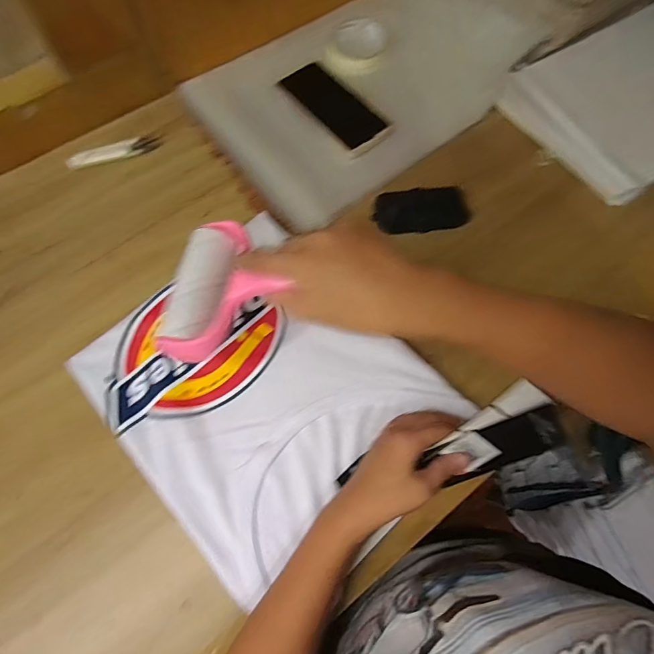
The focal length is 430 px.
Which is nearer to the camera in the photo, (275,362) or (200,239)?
(200,239)

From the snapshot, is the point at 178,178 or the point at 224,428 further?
the point at 178,178

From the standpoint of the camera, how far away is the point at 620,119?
539mm

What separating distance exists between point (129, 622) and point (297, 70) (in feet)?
2.099

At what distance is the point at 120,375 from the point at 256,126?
35.2 cm

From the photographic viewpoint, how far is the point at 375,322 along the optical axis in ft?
0.874

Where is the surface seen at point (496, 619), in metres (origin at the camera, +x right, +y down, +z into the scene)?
(0.092, 0.159, 0.234)

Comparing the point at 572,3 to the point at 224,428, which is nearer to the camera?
the point at 224,428

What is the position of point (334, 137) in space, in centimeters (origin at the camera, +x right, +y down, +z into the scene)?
(1.0, -24.0, 54.7)

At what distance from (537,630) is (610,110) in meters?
0.594

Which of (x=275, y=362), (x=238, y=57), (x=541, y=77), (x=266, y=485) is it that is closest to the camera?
(x=266, y=485)

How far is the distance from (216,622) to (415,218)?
0.441m

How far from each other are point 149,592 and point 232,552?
3.37 inches

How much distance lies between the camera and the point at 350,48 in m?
0.599

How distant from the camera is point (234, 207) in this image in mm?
526

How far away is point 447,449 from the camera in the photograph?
1.152 ft

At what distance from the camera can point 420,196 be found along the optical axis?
49.3 centimetres

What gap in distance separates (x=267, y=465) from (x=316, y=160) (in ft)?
1.219

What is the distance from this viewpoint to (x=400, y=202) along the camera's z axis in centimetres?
49.2

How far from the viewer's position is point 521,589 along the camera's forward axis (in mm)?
248

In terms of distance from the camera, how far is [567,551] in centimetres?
74.4

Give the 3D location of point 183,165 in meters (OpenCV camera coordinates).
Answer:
(-0.180, -0.202, 0.541)

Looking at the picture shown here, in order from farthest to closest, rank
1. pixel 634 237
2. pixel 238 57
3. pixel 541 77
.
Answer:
pixel 238 57 > pixel 541 77 > pixel 634 237
